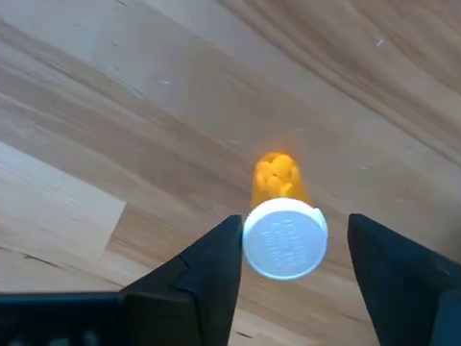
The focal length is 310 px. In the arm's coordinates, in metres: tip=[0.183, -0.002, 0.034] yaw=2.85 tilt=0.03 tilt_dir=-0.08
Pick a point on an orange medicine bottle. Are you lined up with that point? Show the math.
Orange medicine bottle: at (282, 223)
Spot straight below the gripper: (302, 226)
Gap right in the image ≈ -0.007 m
Gap up in the image ≈ 0.008 m
Image right, in the arm's axes = (cos(yaw), sin(yaw)) = (cos(2.85), sin(2.85)) = (-0.958, 0.287)
Image up, in the arm's axes = (-sin(yaw), cos(yaw)) = (-0.287, -0.958)
Move = gap right × image right + gap up × image up = -0.007 × (-0.958, 0.287) + 0.008 × (-0.287, -0.958) = (0.004, -0.010) m
Goal = tip + move = (0.183, -0.002) + (0.004, -0.010) = (0.187, -0.012) m
Distance to move = √(0.004² + (-0.010)²) = 0.011 m
Lined up (within 0.02 m)? 0.011 < 0.02, so yes
